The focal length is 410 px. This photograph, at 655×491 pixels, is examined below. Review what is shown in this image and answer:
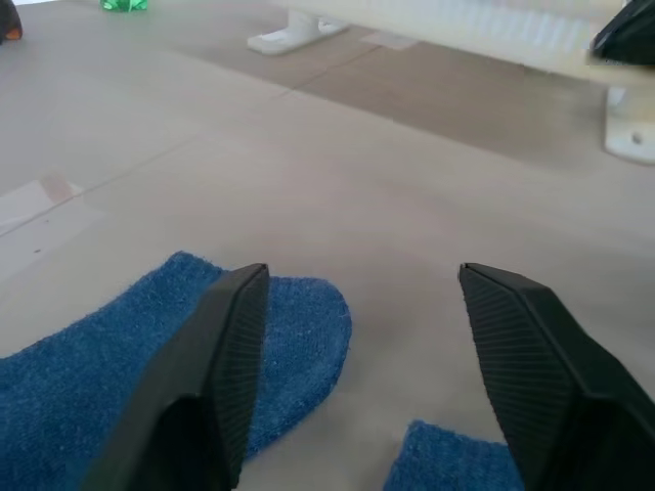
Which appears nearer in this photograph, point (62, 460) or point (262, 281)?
point (262, 281)

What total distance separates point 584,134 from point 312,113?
228mm

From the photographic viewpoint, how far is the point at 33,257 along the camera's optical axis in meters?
0.179

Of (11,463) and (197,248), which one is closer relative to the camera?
(11,463)

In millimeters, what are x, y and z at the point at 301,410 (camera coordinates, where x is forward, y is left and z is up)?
(131, 9, -54)

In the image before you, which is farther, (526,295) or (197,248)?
(197,248)

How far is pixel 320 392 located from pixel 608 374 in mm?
93

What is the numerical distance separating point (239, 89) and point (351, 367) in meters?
0.281

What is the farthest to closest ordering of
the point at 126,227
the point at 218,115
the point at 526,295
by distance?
1. the point at 218,115
2. the point at 126,227
3. the point at 526,295

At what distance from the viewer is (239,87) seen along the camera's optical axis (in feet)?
1.137

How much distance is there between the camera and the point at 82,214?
8.05 inches

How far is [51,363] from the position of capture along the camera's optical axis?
0.444ft

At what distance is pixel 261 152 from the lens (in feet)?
0.869

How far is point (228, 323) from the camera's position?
70 mm

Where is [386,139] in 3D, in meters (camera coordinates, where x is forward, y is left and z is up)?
(0.295, -0.043, 0.078)

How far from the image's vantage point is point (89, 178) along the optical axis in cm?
22.8

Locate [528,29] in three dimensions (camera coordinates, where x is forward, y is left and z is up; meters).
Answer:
(0.256, -0.130, 0.141)

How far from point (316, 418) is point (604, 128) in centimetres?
36.0

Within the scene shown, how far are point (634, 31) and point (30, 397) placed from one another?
0.672ft

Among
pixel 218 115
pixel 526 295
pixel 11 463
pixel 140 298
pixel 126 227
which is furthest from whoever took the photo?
pixel 218 115

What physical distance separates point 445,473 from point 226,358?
0.263 ft

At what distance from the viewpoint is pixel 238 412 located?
6.9 cm

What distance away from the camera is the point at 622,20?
0.335ft
